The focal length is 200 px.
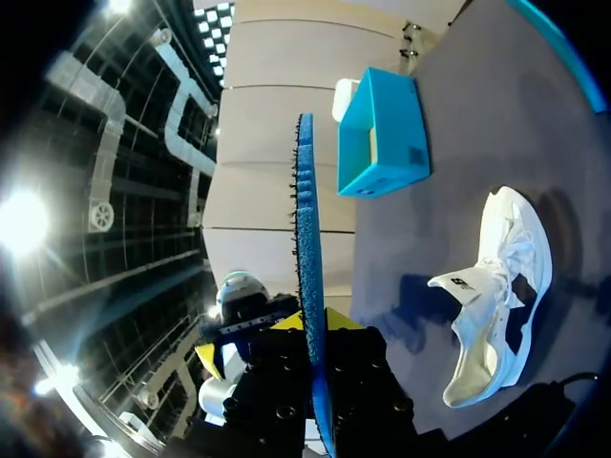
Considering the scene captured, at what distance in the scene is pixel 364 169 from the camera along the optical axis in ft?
2.454

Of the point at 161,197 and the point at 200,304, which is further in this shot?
the point at 200,304

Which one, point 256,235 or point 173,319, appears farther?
point 173,319

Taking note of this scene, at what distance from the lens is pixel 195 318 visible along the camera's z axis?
496.7 cm

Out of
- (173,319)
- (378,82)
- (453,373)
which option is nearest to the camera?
(453,373)

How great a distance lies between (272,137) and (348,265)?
55.74 inches

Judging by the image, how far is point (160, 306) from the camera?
12.569ft

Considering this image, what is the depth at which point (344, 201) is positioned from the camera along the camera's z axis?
179.2 centimetres

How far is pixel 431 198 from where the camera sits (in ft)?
1.323

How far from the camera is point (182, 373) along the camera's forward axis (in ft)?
13.160

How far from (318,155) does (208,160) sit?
509.3cm

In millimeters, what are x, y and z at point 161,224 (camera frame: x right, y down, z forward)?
(-4011, -254, 3982)

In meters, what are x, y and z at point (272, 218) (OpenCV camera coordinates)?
(-0.399, -0.143, 1.693)

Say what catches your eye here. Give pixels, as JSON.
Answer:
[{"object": "insole", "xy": [305, 239]}]

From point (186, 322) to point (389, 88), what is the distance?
21.931 ft

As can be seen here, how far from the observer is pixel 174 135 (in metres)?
3.689

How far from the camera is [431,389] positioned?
0.980 ft

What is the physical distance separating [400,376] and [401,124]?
2.178 ft
